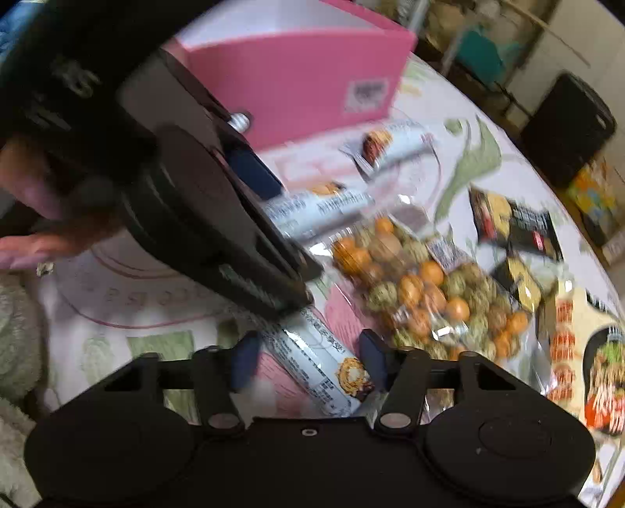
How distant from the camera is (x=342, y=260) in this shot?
0.631 ft

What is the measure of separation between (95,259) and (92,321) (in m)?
0.048

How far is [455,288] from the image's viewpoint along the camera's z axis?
0.533 feet

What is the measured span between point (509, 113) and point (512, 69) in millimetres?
305

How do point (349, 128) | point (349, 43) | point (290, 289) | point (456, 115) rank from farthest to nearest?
point (456, 115)
point (349, 128)
point (349, 43)
point (290, 289)

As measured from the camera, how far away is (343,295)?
190mm

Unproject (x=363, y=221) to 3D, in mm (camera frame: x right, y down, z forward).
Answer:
(40, -35, 205)

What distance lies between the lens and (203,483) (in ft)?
0.127

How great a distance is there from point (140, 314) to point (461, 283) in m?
0.206

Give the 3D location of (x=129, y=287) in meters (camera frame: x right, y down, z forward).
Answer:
(-0.122, 0.012, 0.173)

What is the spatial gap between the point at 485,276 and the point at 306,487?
175 mm

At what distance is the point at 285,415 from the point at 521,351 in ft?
0.625

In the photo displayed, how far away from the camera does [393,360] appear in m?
0.096

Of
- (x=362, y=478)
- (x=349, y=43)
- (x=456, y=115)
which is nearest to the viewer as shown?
(x=362, y=478)

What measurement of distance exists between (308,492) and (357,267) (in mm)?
155

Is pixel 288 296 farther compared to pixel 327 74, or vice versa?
pixel 327 74

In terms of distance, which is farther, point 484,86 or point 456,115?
point 484,86

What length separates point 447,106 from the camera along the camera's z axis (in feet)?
1.079

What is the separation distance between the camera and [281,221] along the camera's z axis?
176 millimetres

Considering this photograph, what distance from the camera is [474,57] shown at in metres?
0.933

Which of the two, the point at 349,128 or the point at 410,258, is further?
the point at 349,128

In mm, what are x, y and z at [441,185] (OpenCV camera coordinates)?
(127, -82, 249)

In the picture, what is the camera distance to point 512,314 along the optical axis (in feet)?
0.501
